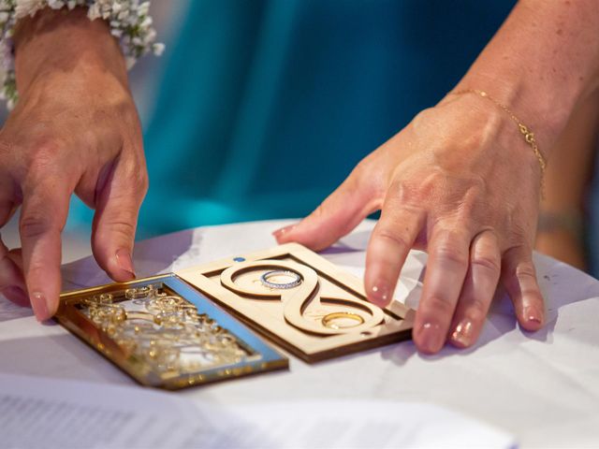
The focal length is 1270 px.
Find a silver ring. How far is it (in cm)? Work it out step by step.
Pixel: (278, 284)
Endpoints: (260, 279), (300, 280)
Apparent size = sqrt((300 - 260)^2 + (280 - 279)^2) = 40 px
Physical size: about 1.8 cm
Depth = focal length * physical size / apparent size = 1270 * 1.8 / 40 = 57.1 cm
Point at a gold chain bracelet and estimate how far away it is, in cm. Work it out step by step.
Pixel: (519, 126)
Endpoints: (477, 89), (544, 197)
Apparent size = sqrt((544 - 477)^2 + (197 - 89)^2) = 127 px
Physical size: about 6.3 cm
Depth = focal length * physical size / apparent size = 1270 * 6.3 / 127 = 63.0 cm
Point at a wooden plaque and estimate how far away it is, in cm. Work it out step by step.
Pixel: (300, 301)
Endpoints: (175, 273), (409, 335)
Apparent size = sqrt((409 - 175)^2 + (335 - 273)^2) = 242 px
Physical size: about 10.4 cm
Depth = focal length * physical size / apparent size = 1270 * 10.4 / 242 = 54.6 cm
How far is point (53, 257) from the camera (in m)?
0.542
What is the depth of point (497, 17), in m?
0.811
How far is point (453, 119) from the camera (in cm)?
61.8
